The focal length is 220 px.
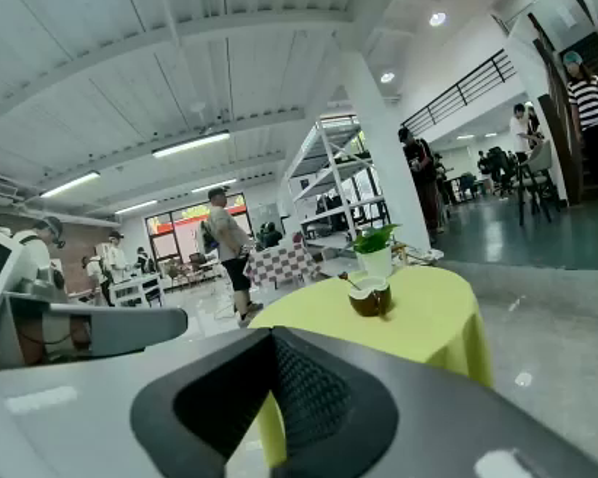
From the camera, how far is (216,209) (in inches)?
91.60

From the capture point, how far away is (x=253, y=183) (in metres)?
4.977

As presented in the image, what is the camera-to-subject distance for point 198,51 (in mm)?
1528

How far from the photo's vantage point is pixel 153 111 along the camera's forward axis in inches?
83.71

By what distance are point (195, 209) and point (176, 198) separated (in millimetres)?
543

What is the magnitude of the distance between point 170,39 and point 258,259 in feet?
6.924

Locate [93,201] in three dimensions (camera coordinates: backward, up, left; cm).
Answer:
(-378.1, 81.1, 475.1)

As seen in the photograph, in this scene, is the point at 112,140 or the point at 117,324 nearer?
the point at 117,324

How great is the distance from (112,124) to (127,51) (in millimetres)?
1433

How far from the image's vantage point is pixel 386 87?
5973 mm

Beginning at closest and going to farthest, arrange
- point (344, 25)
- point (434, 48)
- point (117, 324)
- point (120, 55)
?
1. point (117, 324)
2. point (120, 55)
3. point (344, 25)
4. point (434, 48)

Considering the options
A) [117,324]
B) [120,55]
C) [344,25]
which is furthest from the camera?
[344,25]

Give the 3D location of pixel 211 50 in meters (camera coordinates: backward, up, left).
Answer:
(-1.573, 1.828, 0.800)

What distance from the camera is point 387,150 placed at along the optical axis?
6.332ft

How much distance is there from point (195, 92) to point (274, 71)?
98.0cm

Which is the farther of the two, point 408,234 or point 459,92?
point 459,92

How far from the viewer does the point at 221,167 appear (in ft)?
14.836

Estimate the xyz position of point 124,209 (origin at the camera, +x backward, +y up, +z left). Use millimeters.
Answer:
(-4216, 637, 4119)

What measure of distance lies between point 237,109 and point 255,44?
1180 millimetres

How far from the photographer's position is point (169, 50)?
1372 mm

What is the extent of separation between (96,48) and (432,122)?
24.566ft

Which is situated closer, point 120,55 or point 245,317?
point 120,55

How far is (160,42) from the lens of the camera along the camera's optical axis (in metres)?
1.104
